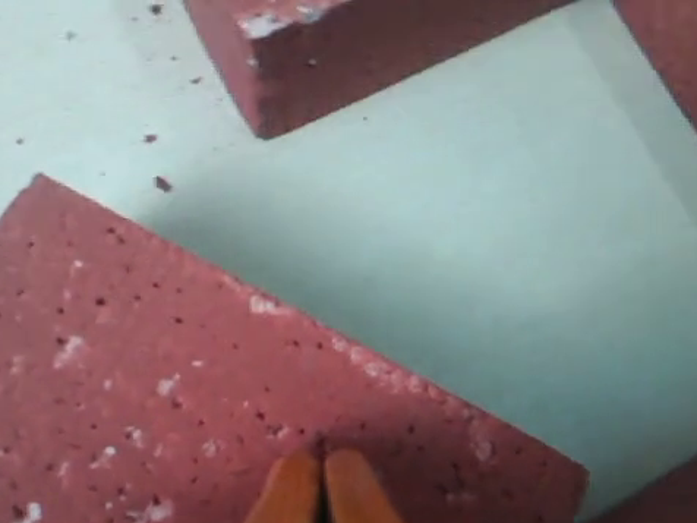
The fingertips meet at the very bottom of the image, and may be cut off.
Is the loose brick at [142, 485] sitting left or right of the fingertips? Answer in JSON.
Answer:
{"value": "left"}
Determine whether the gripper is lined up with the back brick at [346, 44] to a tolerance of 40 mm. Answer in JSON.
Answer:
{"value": false}
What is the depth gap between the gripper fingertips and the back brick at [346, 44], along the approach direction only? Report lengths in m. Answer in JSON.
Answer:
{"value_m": 0.075}
